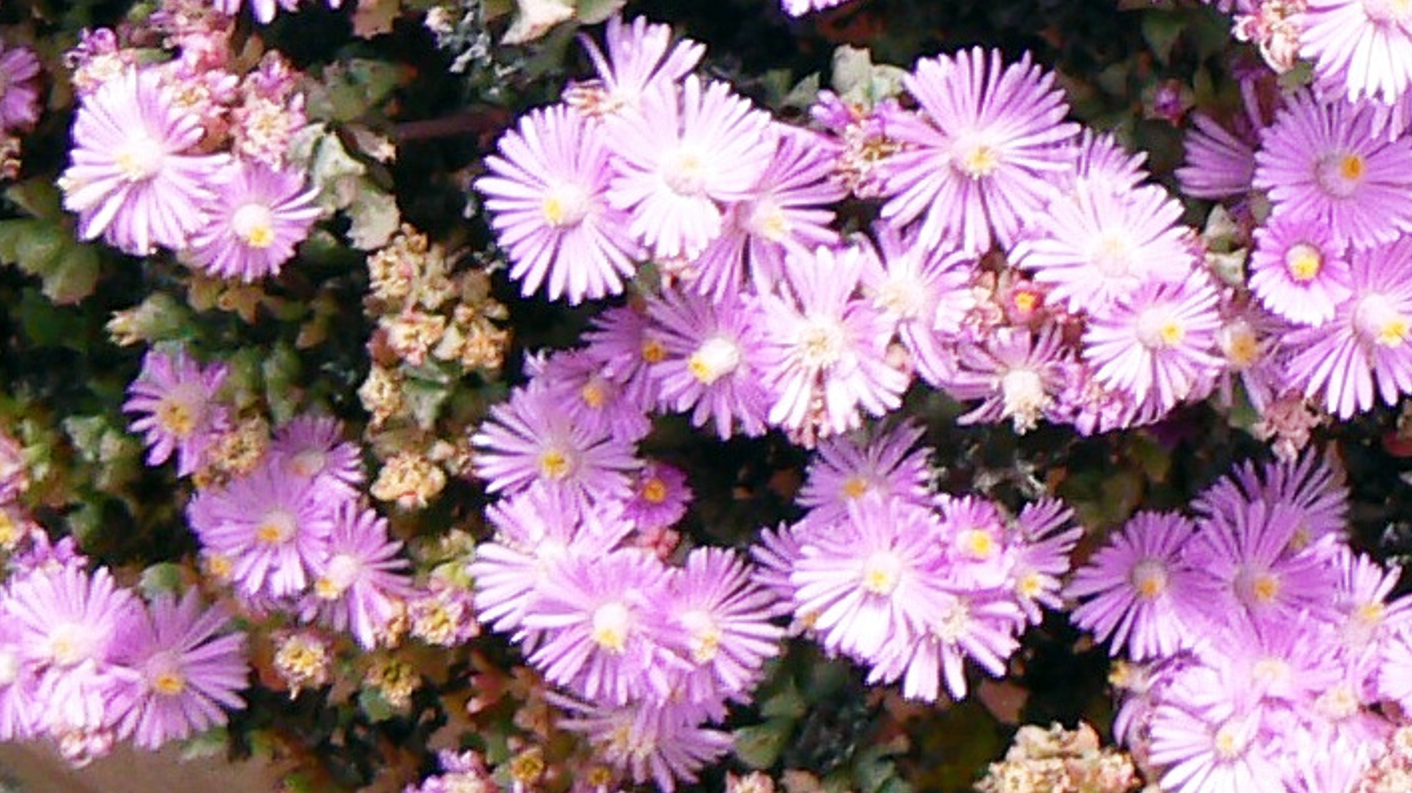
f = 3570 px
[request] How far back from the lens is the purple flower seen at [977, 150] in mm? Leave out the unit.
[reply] 624
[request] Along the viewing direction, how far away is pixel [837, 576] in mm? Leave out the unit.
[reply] 633
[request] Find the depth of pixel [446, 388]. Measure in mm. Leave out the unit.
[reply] 657
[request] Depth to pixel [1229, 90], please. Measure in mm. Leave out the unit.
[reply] 646
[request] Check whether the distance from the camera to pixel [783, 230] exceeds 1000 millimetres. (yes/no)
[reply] no
